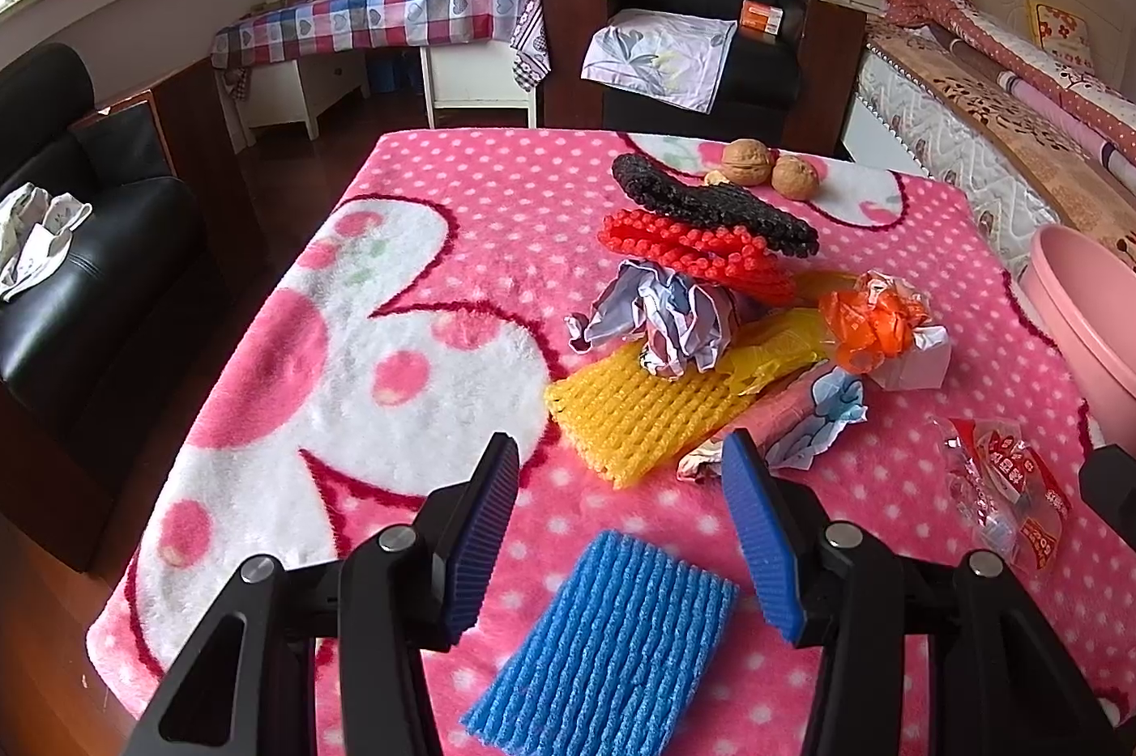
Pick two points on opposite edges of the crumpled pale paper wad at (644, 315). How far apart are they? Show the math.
Physical span ~ 5.5 cm
Edges: (596, 301), (730, 342)
Apparent span = sqrt((730 - 596)**2 + (342 - 301)**2) = 140 px
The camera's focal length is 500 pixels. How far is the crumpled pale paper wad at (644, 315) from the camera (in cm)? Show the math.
Depth = focal length * physical span / apparent span = 500 * 5.5 / 140 = 19.6 cm
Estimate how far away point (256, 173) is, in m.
1.375
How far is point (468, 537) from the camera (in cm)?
7.9
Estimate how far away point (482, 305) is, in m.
0.254
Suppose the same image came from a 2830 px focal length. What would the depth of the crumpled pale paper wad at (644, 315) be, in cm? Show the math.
Depth = focal length * physical span / apparent span = 2830 * 5.5 / 140 = 111.2 cm
